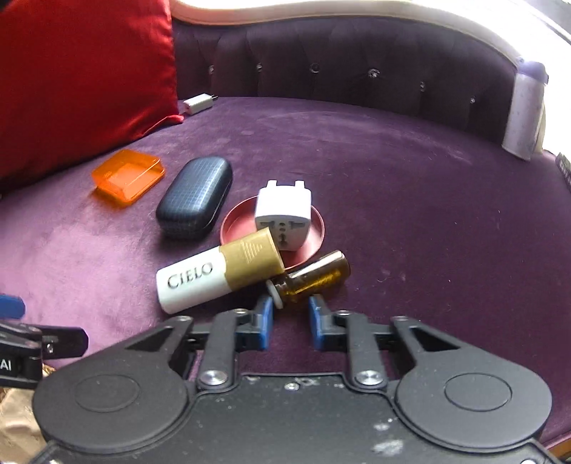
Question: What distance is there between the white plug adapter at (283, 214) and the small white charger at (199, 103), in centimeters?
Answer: 31.2 cm.

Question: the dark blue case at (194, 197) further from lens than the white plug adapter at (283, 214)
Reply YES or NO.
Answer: YES.

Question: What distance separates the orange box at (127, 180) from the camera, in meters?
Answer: 0.241 m.

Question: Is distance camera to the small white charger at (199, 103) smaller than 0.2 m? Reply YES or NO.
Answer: NO.

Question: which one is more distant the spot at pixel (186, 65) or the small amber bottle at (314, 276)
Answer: The spot at pixel (186, 65).

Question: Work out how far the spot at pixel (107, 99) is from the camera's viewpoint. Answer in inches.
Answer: 10.6 in.

